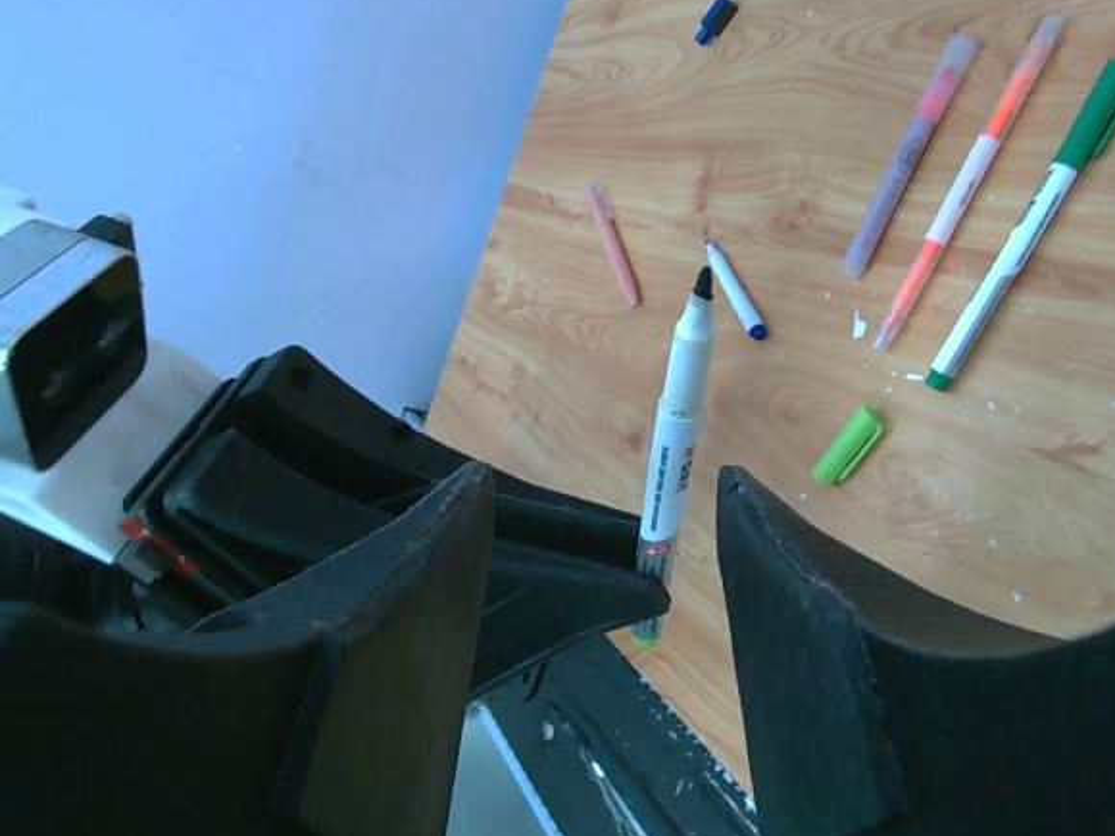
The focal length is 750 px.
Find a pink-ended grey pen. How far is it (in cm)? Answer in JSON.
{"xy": [958, 50], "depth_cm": 34.3}
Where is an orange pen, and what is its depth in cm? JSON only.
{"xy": [1044, 39], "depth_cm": 31.1}
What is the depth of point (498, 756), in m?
0.530
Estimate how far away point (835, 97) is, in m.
0.408
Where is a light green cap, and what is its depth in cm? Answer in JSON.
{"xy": [866, 429], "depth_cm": 33.5}
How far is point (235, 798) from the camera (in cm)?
5.5
